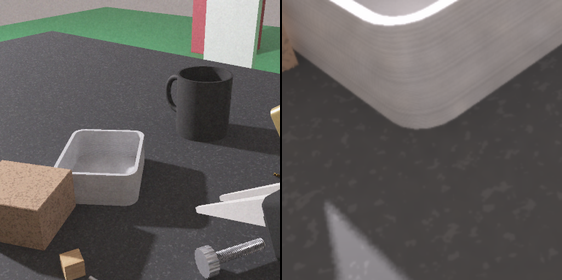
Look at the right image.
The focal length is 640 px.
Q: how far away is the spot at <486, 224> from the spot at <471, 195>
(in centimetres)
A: about 1.3 centimetres
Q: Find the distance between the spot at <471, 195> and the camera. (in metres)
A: about 0.200 metres
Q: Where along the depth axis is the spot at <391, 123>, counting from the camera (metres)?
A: about 0.232 metres
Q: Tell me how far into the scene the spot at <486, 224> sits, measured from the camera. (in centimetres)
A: about 19.0 centimetres
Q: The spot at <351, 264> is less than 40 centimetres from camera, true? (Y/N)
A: Y
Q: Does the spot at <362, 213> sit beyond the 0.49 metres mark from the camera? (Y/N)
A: N
